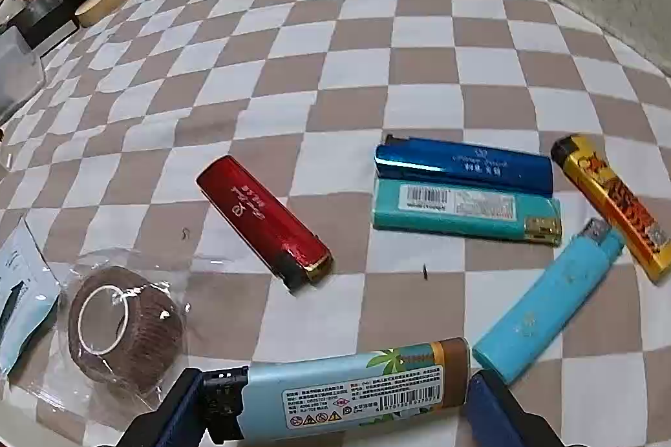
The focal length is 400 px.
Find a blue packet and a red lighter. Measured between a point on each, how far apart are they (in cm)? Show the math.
Blue packet: pixel (8, 303), depth ≈ 17.1 cm
Red lighter: pixel (267, 227), depth ≈ 16.5 cm
Offset across the image ≈ 16.5 cm
Depth offset = 17.1 − 16.5 = 0.6 cm
Straight-line distance = √(offset across the image² + depth offset²) = √(16.5² + 0.6²) = 16.5 cm
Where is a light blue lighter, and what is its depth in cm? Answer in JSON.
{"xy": [543, 303], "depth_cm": 13.3}
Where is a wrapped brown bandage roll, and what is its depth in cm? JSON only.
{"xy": [123, 326], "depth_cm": 13.5}
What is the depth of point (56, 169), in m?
0.227
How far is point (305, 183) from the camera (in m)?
0.181
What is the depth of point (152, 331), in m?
0.142
